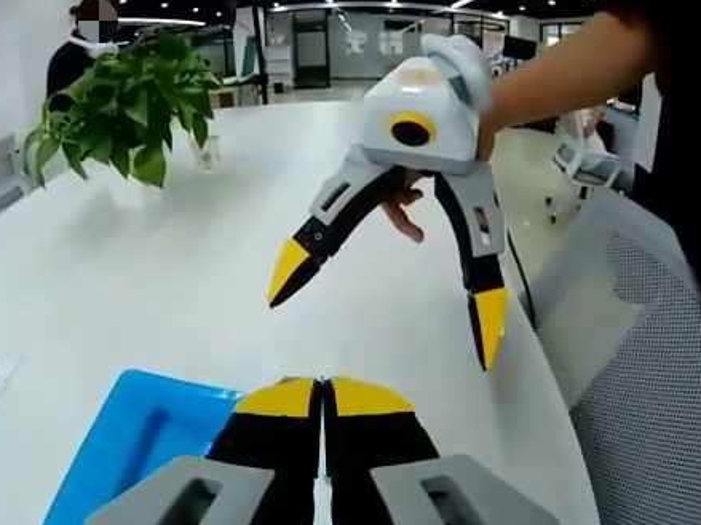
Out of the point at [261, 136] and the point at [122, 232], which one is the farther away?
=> The point at [261, 136] is the more distant one.
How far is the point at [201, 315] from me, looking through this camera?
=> It's 34.6 centimetres away.
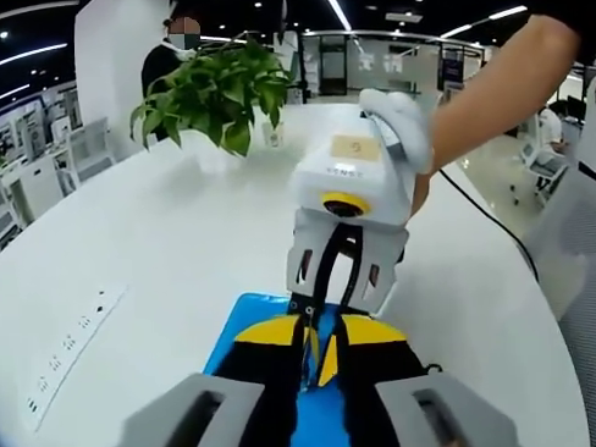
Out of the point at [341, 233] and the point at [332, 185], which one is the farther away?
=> The point at [341, 233] is the more distant one.
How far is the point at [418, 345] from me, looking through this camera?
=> It's 22.0 centimetres away.
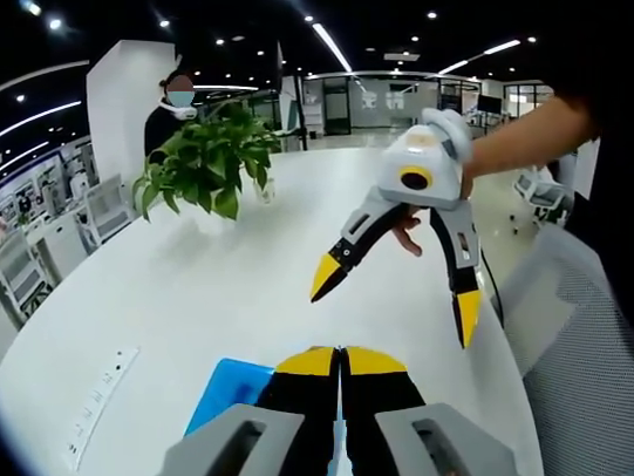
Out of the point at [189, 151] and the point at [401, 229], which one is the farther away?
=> The point at [189, 151] is the more distant one.
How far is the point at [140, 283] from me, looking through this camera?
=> It's 48.0 centimetres away.
